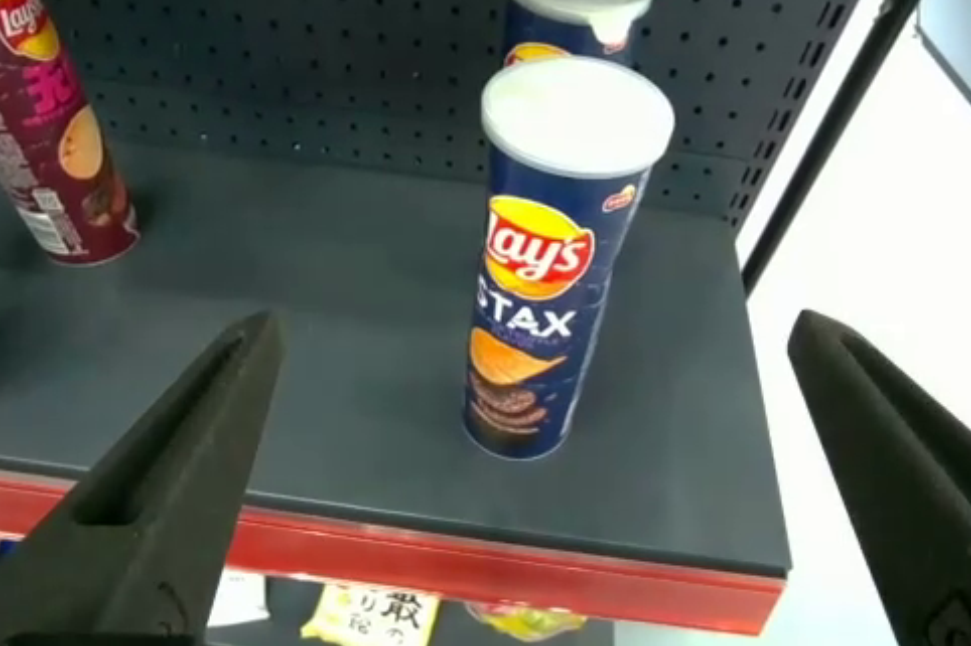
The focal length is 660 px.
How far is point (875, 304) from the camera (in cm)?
187.8
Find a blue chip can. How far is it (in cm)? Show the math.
Location: (561, 25)
Edges: (506, 30), (635, 30)
Size in the image = 635 − 506 = 129 px
Real size ≈ 6.0 cm
Depth = focal length × real size / size in the image = 660 × 6.0 / 129 = 30.7 cm
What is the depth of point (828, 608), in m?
1.269
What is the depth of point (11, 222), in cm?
46.8
